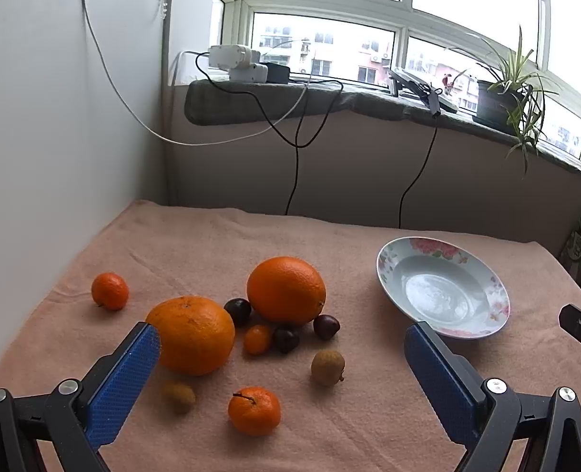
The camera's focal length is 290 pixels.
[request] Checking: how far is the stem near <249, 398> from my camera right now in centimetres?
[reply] About 17.0 cm.
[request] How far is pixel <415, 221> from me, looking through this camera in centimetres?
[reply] Approximately 60.0 cm.
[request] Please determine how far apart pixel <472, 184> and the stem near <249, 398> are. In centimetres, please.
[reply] Around 62.4 cm, point to point.
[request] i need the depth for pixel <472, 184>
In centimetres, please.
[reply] It's about 55.9 cm away.
